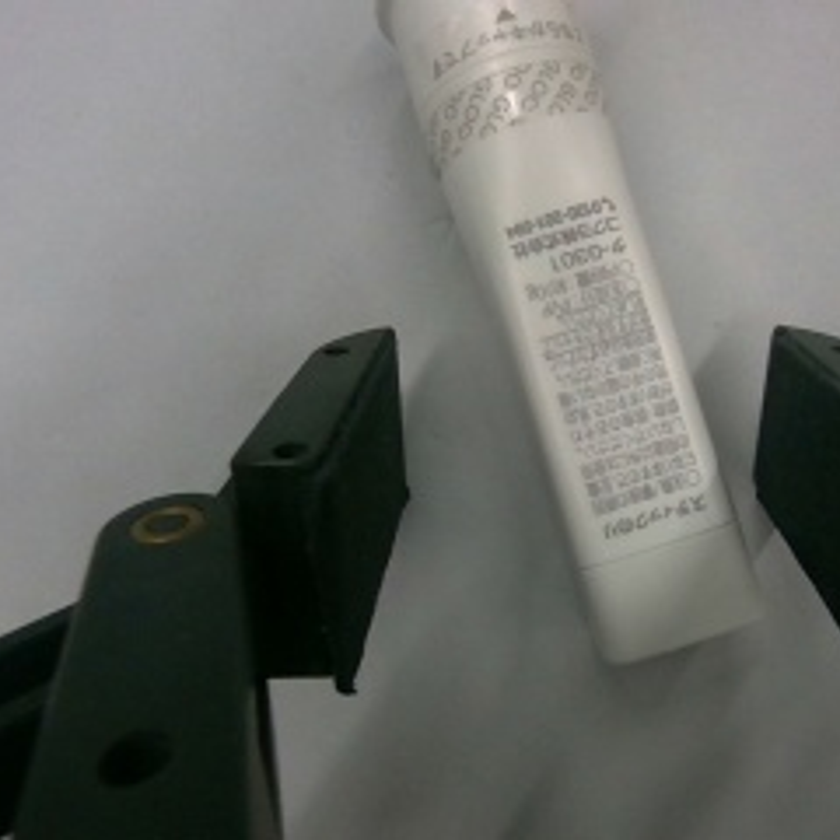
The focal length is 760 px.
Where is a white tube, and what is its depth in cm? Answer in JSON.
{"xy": [586, 351], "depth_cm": 8.8}
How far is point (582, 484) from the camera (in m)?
0.09
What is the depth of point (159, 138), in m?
0.11
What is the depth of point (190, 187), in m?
0.11
